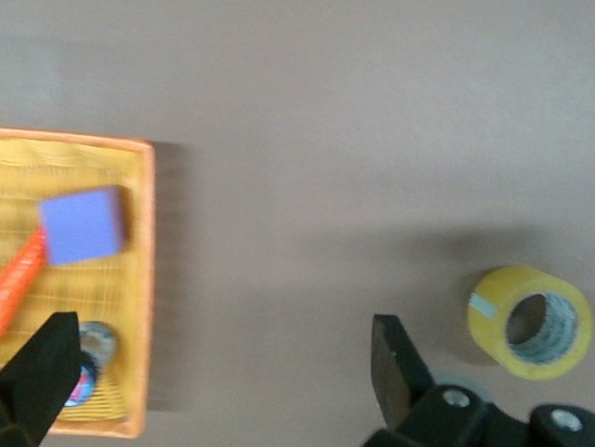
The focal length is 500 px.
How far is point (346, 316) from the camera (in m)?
0.542
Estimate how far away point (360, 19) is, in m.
0.532
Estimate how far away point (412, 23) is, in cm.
53.5
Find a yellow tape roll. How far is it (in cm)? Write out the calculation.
Location: (553, 352)
Edges: (509, 370), (550, 275)
Span in pixels = √((550 - 509)² + (370 - 275)²) = 103 px
True span ≈ 10.6 cm
Depth = focal length · true span / span in pixels = 500 · 10.6 / 103 = 51.5 cm
